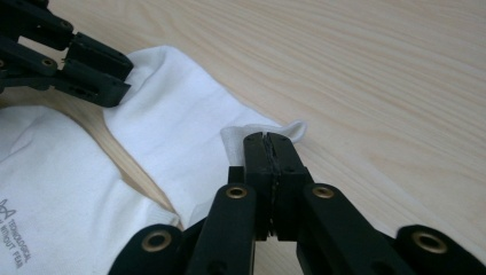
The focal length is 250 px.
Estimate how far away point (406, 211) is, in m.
0.138
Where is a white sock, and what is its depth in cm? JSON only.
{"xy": [75, 213], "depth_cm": 14.4}
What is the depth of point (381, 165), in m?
0.153
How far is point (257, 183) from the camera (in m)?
0.074
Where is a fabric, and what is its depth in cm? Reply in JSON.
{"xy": [171, 117], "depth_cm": 17.6}
